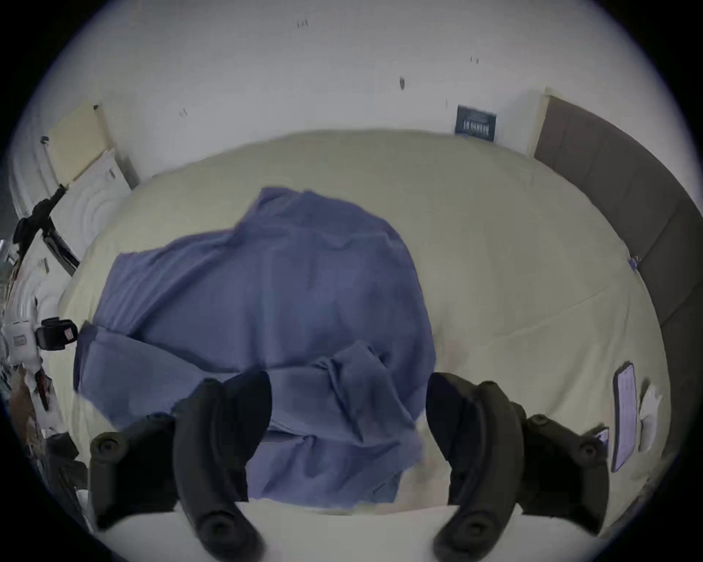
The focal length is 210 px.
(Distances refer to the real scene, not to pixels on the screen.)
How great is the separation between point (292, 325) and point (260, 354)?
0.152 ft

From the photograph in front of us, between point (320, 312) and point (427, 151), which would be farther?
point (427, 151)

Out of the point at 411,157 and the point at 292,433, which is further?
the point at 411,157

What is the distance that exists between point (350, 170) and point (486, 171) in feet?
1.08

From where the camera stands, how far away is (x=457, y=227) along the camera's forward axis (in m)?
0.26

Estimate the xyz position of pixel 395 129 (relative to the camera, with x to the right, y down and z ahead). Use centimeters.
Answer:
(16.9, -58.3, 65.2)

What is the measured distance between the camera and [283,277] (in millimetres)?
233

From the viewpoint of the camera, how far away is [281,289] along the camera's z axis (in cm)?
22.7

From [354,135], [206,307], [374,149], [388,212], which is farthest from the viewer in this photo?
[354,135]

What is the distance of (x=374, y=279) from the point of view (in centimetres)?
20.7

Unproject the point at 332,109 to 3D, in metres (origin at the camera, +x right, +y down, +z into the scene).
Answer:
(-0.072, -0.652, 0.610)

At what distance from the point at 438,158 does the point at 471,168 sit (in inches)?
3.43

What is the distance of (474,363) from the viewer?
0.16 metres

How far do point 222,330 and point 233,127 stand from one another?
925 millimetres

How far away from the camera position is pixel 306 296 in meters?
0.22

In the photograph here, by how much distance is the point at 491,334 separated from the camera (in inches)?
6.69

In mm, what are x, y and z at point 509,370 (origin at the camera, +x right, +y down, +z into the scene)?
(148, 83, 147)

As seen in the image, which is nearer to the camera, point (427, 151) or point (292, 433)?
point (292, 433)

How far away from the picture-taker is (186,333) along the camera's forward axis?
20.6 centimetres

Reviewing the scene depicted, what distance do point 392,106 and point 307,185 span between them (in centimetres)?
57.7

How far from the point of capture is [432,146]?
494mm

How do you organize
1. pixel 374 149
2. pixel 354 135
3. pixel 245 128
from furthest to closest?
pixel 245 128
pixel 354 135
pixel 374 149

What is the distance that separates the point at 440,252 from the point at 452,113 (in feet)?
2.46
